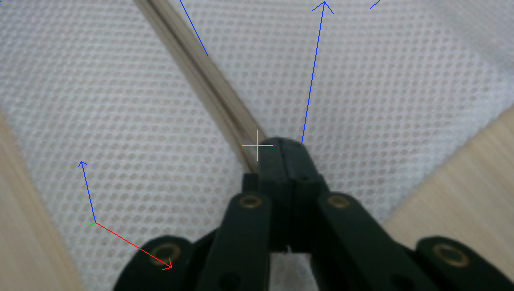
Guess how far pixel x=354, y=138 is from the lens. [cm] 12.9 centimetres
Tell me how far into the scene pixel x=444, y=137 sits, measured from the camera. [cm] 12.6 centimetres
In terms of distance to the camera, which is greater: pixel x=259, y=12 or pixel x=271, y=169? Pixel x=259, y=12
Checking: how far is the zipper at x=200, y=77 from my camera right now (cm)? 13.3 centimetres
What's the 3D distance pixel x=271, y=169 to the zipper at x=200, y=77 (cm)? 7.3 centimetres
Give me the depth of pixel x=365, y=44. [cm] 13.9 centimetres
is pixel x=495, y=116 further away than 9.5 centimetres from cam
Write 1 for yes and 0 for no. 1
